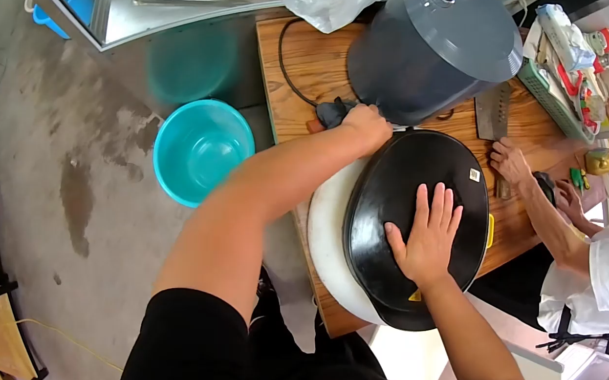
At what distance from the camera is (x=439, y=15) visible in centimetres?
35.1

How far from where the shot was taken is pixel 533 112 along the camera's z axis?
69.5cm

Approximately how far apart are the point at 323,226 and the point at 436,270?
0.209 meters

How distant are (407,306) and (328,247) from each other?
0.577ft

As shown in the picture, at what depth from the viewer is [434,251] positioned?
42.0 centimetres

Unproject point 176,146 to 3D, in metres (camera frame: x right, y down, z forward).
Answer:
(-0.489, -0.161, 1.056)

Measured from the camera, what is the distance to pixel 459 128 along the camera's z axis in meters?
0.648

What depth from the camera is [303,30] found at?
0.580 m

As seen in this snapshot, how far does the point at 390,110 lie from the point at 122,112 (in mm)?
1203

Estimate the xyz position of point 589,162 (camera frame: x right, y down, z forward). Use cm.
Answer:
(96.9, -10.0, 68.0)

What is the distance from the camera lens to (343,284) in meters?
0.535

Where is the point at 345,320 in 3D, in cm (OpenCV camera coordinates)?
(7.7, 26.2, 55.9)

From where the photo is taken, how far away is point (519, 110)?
67.3cm

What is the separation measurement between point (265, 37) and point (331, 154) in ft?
1.156

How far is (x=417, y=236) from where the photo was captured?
43.3 cm

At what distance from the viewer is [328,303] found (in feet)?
1.863

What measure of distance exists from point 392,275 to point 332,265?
0.401 feet

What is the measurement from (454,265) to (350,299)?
223mm
